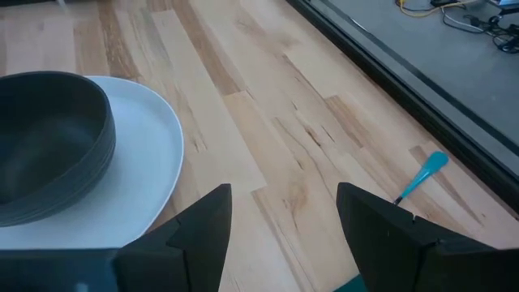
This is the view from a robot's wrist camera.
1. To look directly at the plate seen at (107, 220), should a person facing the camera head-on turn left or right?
Right
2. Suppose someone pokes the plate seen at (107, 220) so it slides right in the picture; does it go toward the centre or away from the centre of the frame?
Toward the centre
